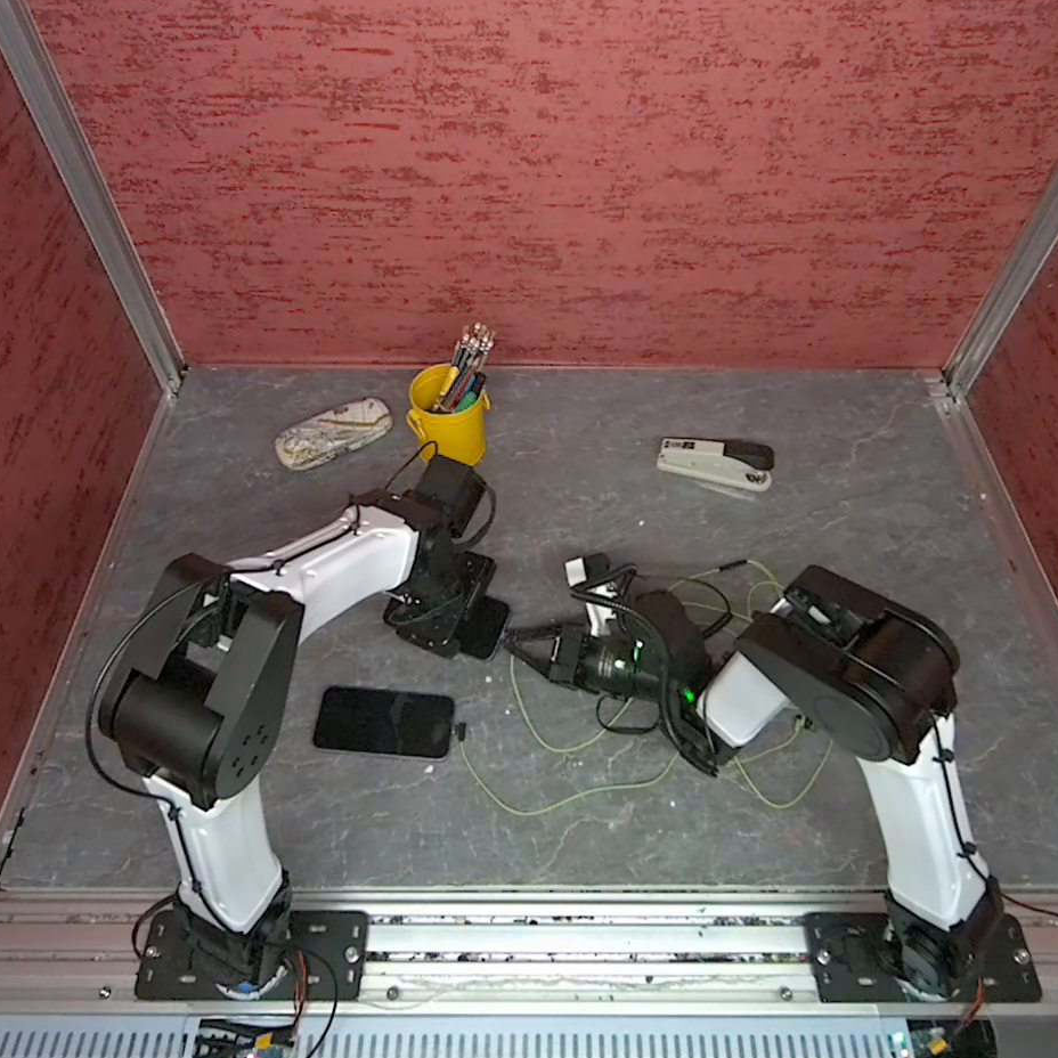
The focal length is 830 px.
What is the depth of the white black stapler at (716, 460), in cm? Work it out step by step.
Actual span ≈ 14.8 cm
Edges: (659, 452), (772, 469)
Apparent span = √((772 − 659)² + (469 − 452)²) = 114 px
Depth = focal length × actual span ÷ apparent span = 830 × 14.8 ÷ 114 = 107.8 cm
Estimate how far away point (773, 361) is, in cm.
126.3
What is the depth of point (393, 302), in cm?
117.5
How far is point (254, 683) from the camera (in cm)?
48.9
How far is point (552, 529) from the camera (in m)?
1.062
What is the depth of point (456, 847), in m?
0.822
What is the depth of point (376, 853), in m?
0.819
